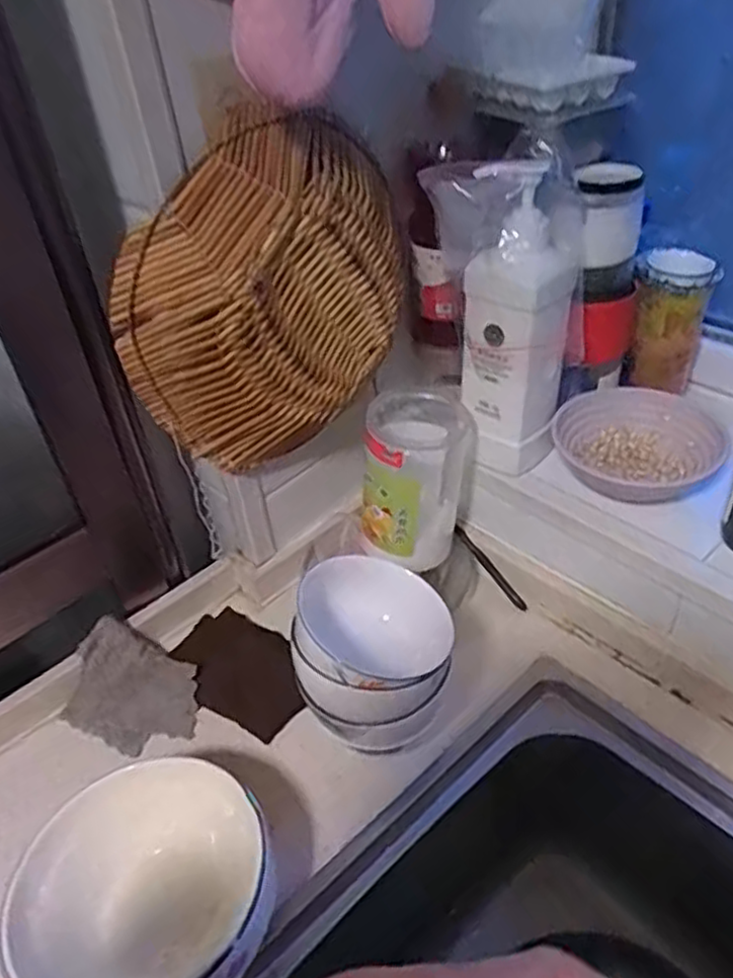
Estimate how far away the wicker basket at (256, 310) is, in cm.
62.2
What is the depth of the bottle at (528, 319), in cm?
67.1
